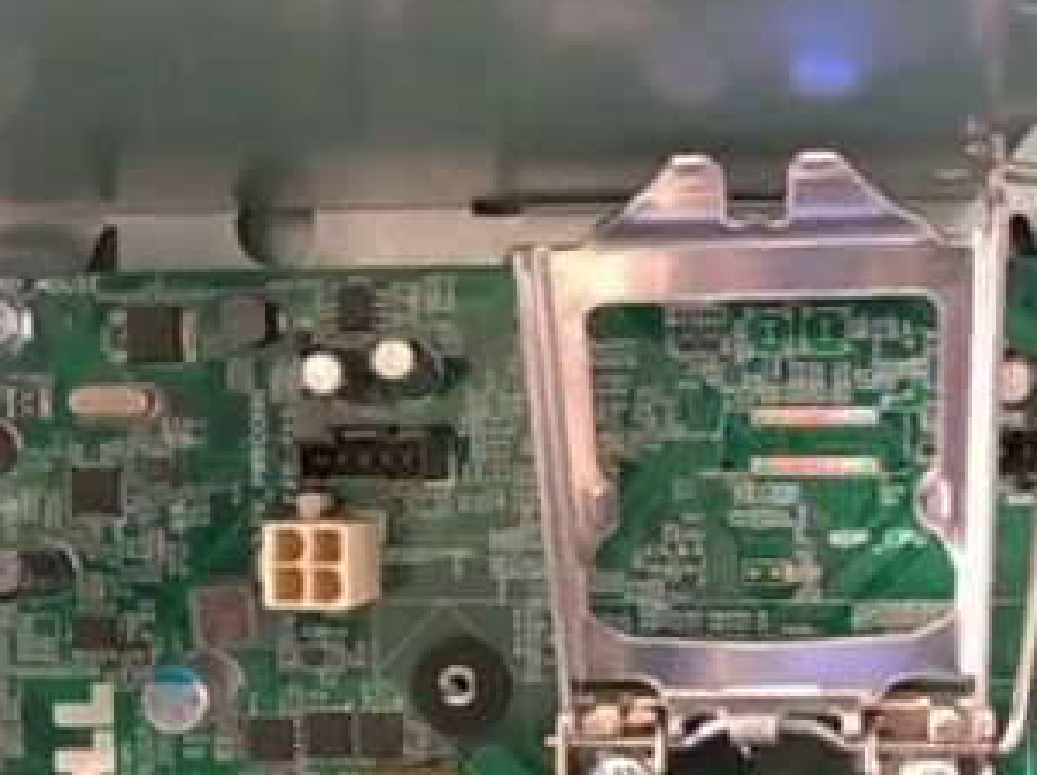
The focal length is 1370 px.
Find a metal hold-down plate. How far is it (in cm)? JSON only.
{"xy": [838, 239], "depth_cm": 13.3}
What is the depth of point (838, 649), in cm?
15.3
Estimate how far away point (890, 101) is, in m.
0.121
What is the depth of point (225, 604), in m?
0.159
